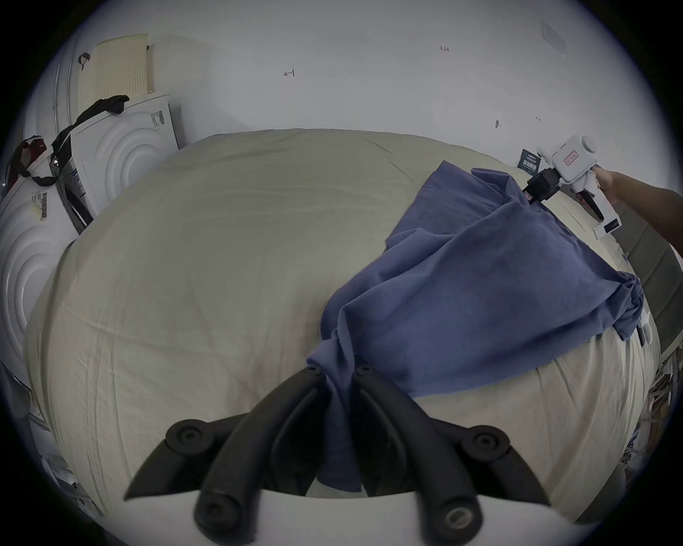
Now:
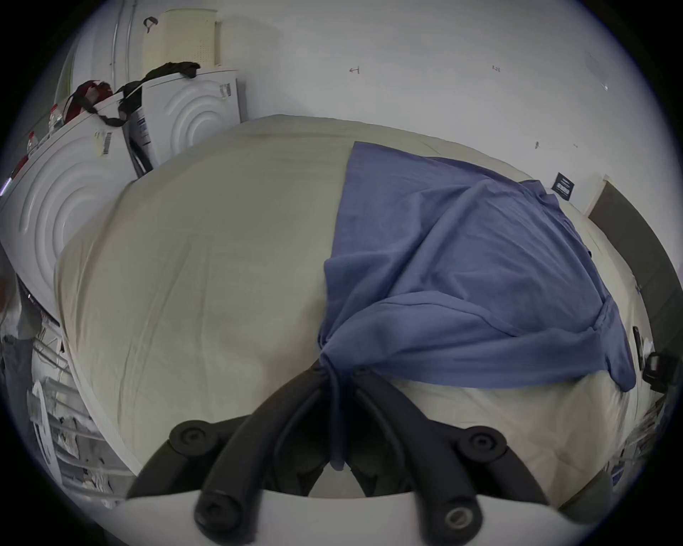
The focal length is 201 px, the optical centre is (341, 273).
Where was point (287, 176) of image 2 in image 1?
[187, 230]
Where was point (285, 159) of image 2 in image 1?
[193, 200]
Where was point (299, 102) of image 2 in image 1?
[235, 117]
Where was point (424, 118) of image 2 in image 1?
[370, 113]
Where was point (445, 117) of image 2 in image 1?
[394, 108]
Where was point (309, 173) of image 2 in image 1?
[212, 219]
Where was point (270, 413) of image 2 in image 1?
on the gripper
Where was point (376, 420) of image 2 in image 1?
on the gripper
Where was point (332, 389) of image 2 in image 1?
on the gripper
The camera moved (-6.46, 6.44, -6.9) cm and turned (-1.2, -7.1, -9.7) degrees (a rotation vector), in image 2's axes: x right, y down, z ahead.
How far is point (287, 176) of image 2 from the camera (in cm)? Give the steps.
Same point in image 1: (187, 230)
Lens distortion: too large to triangulate
Depth: about 28.1 cm
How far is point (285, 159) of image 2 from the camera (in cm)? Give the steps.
Same point in image 1: (193, 200)
Lens distortion: too large to triangulate
Depth: about 32.9 cm
